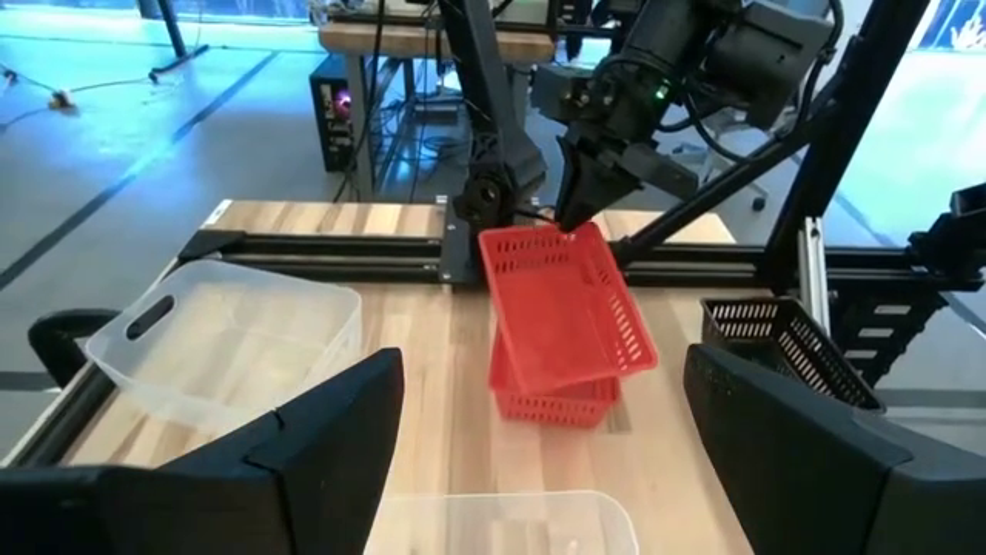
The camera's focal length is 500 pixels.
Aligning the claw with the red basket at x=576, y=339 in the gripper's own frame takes 0.066 m right and 0.165 m down.
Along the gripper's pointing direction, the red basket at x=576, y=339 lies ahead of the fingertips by 0.348 m.
